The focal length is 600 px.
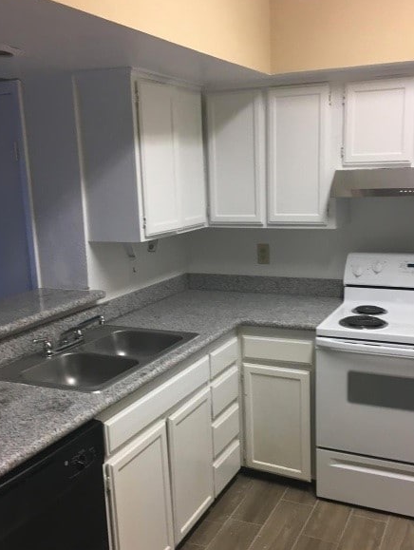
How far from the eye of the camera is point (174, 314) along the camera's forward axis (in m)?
3.06

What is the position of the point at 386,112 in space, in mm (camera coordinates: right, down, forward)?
(833, -750, 2811)

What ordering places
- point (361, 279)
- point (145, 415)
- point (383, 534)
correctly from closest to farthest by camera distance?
point (145, 415) < point (383, 534) < point (361, 279)

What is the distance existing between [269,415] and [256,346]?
1.18 feet

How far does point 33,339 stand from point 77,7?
134 centimetres

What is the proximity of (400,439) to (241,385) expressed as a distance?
80 cm

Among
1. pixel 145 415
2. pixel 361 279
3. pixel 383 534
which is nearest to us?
pixel 145 415

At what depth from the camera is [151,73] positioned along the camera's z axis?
2.68m

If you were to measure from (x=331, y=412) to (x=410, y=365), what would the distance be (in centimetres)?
43

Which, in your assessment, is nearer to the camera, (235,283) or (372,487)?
(372,487)

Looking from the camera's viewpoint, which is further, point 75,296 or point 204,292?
point 204,292

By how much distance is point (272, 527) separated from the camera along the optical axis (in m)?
2.66

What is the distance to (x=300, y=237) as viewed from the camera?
3.39m

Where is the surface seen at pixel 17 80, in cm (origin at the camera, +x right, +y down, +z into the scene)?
(-85, -87, 276)

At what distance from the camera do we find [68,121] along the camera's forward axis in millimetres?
2704

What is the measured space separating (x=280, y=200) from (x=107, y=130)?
37.7 inches

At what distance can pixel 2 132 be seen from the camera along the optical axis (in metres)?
2.83

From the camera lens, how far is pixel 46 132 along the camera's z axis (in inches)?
109

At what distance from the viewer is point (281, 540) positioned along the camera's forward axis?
8.42 feet

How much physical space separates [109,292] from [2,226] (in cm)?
60

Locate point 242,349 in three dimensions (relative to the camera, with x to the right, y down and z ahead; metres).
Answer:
(0.18, 0.37, 2.98)

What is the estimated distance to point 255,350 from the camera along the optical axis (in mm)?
2939

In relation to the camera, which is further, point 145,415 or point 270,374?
point 270,374
